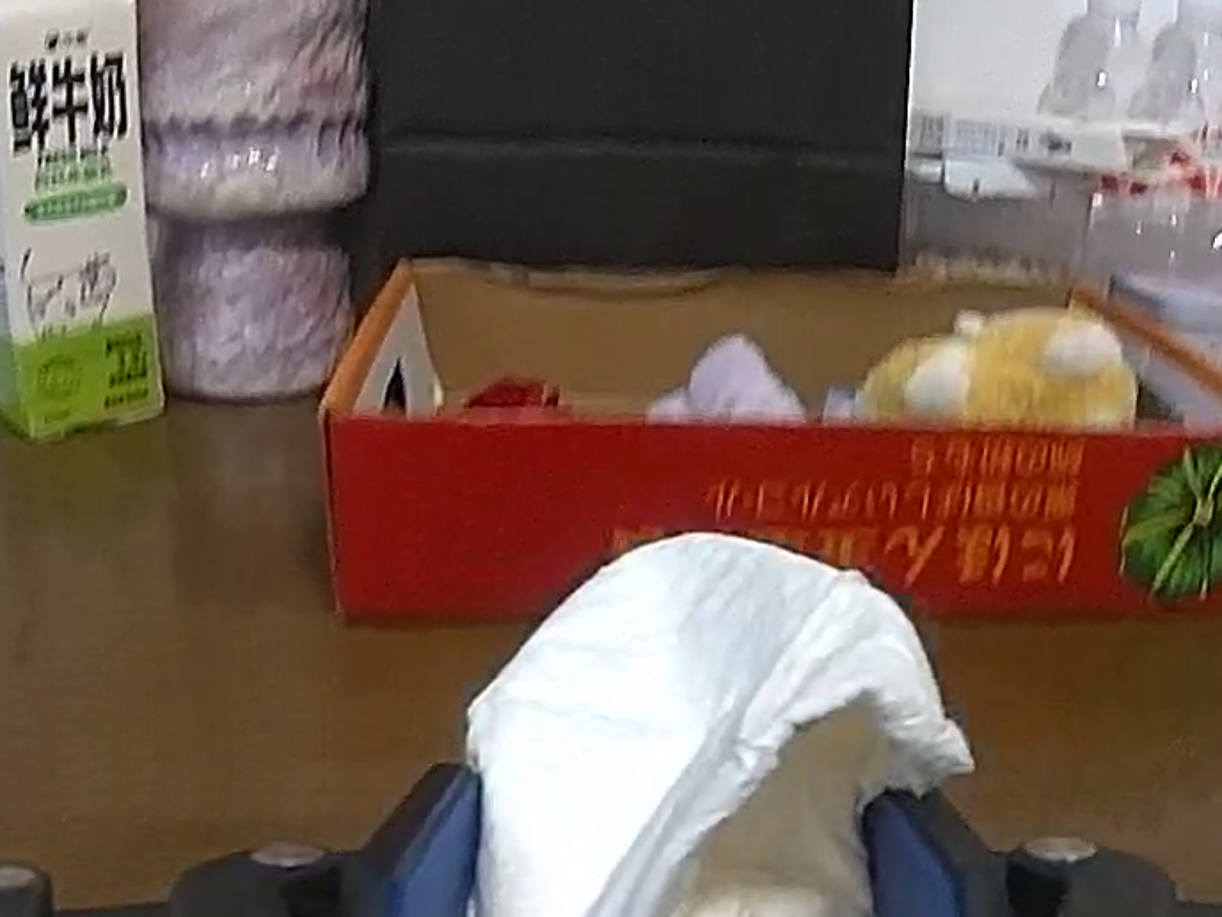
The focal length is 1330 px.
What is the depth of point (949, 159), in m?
0.648
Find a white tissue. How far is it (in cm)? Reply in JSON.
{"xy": [681, 757], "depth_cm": 13.7}
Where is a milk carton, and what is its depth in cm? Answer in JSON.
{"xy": [48, 107], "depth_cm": 52.9}
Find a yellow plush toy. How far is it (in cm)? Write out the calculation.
Position in the image: (1006, 365)
Endpoints: (874, 368), (1128, 368)
Size in the image = 1128 - 874 = 254 px
Actual size ≈ 9.1 cm
Distance from the camera = focal length * actual size / size in the image = 1330 * 9.1 / 254 = 47.6 cm
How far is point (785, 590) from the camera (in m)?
0.155
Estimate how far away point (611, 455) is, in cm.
40.3
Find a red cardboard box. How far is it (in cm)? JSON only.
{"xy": [453, 509], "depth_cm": 40.6}
